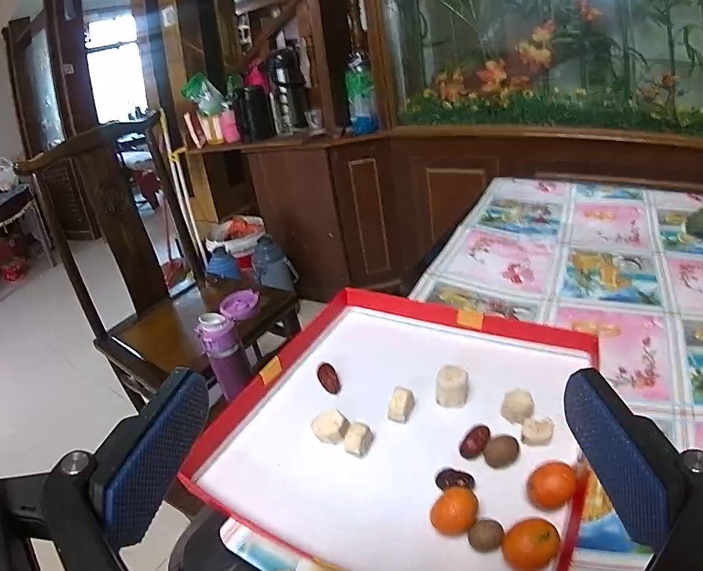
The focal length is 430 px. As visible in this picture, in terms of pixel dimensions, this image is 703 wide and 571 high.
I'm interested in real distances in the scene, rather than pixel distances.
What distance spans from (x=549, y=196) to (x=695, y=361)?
43.3cm

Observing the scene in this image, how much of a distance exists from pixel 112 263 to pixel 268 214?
165.6cm

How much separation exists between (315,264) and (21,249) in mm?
3035

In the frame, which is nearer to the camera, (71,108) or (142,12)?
(142,12)

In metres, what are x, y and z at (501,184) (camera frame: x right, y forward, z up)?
(0.280, 0.748, 0.188)

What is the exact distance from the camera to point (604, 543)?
0.200 meters

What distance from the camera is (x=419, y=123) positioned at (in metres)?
1.502

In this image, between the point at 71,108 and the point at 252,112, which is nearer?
the point at 252,112

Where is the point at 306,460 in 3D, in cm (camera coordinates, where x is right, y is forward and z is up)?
(-3.5, 29.8, -13.1)

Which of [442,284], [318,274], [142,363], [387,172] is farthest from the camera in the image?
[318,274]

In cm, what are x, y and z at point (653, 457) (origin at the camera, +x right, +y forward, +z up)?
(5.8, 6.3, -3.6)

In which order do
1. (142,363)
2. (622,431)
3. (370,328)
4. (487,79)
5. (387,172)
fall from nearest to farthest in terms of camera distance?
(622,431)
(370,328)
(142,363)
(487,79)
(387,172)

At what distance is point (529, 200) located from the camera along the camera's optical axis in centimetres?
67.7

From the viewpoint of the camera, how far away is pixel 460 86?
136.6cm

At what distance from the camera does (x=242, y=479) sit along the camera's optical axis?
288 millimetres

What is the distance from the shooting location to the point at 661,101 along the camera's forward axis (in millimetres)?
1046

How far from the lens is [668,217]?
53.5cm

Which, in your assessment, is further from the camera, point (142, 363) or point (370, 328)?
point (142, 363)

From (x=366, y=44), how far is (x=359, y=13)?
0.679 feet

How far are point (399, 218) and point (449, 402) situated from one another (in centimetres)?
143.5

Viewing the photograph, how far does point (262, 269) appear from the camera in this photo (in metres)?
1.754

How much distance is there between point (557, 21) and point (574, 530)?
4.758 ft

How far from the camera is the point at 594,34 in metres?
1.050
